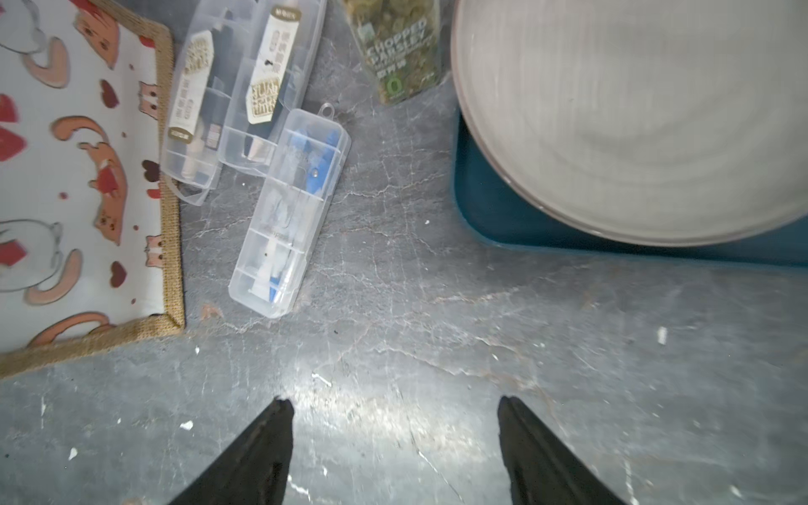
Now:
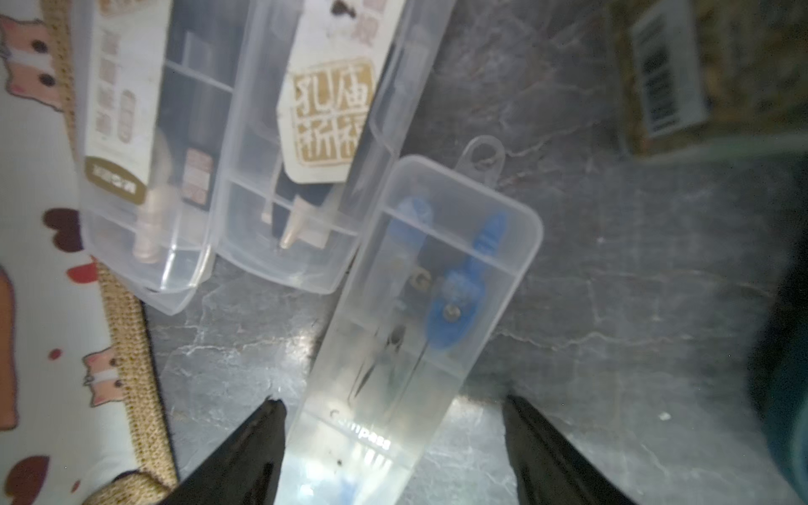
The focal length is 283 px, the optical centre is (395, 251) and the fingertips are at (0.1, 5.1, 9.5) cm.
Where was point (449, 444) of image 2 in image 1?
[332, 261]
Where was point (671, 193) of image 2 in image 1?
[405, 118]
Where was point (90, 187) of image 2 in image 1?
[168, 140]
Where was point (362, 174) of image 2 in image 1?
[278, 120]
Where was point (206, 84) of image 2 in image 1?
[220, 96]
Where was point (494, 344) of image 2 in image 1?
[347, 199]
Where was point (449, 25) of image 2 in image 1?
[313, 67]
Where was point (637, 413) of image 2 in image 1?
[415, 223]
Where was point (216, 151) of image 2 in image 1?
[222, 123]
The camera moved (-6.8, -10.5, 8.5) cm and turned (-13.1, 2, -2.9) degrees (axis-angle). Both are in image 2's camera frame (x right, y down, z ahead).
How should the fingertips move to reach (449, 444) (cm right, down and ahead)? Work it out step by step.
Match in image 1: (332, 261)
Lens distortion: small
Corrected for the turn = (332, 261) rotated by (13.1, -2, 2.9) degrees = (321, 192)
Disparity in y = 192 - 444 = -252 px
Pixels from centre = 192 - 251 = -59 px
Depth = (focal length × move down - pixels from centre × move ahead) / disparity = (283 × (-10.5) - (-59) × 8.5) / (-252) = (-2971.5 - (-501.5)) / (-252) = -2470 / (-252) = 9.8 cm
Right of the camera ≈ 1.9 cm
Down from the camera ≈ 6.2 cm
From the fingertips = (right, down, depth) - fingertips = (1.9, 6.2, 9.8) - (0.1, 5.1, 9.5) = (1.8, 1.1, 0.3) cm
Between the fingers? maybe
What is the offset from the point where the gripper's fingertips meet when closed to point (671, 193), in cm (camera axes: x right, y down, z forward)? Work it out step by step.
Match in image 1: (405, 118)
Lens distortion: small
Corrected for the turn = (405, 118) rotated by (13.1, -2, 2.9) degrees = (405, 29)
Disparity in x = 405 - 671 = -266 px
Pixels from centre = 405 - 395 = 10 px
Depth = (focal length × move right - pixels from centre × move ahead) / disparity = (283 × (-6.8) - 10 × 8.5) / (-266) = (-1924.4 - 85) / (-266) = -2009.4 / (-266) = 7.6 cm
Right of the camera = (x - centre x) × depth / focal length = (671 - 395) × 7.6 / 283 = 7.4 cm
Down from the camera = (y - centre y) × depth / focal length = (193 - 251) × 7.6 / 283 = -1.6 cm
From the fingertips = (right, down, depth) - fingertips = (7.4, -1.6, 7.6) - (0.1, 5.1, 9.5) = (7.3, -6.7, -1.9) cm
Between the fingers? no
